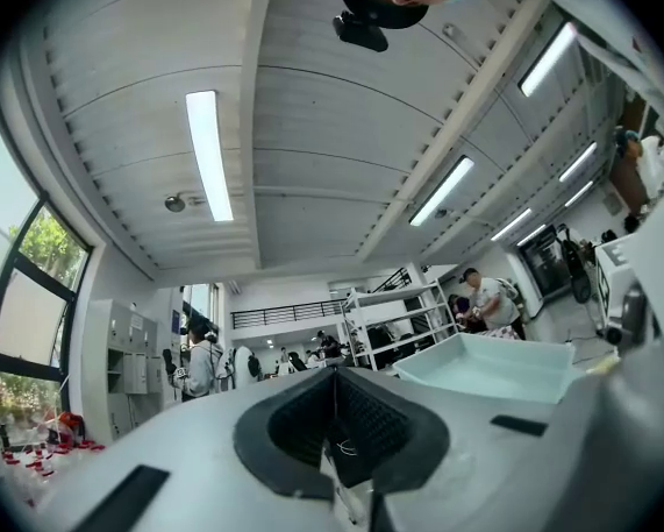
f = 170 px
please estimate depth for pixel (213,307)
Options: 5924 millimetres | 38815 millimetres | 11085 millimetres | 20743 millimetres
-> 5924 millimetres
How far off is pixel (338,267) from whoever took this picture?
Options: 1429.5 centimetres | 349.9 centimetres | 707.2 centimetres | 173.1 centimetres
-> 349.9 centimetres
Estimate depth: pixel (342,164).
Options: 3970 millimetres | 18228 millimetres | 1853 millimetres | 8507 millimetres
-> 1853 millimetres
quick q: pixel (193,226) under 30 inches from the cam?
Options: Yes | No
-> No
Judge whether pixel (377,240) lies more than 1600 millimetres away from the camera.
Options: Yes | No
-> Yes
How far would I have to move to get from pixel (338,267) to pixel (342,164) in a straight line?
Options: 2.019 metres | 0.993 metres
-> 2.019 metres
